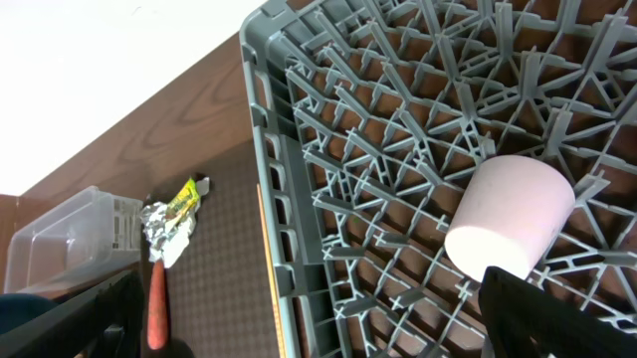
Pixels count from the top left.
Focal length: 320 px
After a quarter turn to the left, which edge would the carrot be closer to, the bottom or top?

bottom

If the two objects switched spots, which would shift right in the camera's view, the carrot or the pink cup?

the carrot

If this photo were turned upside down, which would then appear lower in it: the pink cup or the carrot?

the pink cup

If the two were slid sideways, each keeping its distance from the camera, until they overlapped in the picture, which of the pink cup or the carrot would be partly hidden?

the carrot

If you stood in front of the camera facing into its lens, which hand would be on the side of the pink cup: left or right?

left

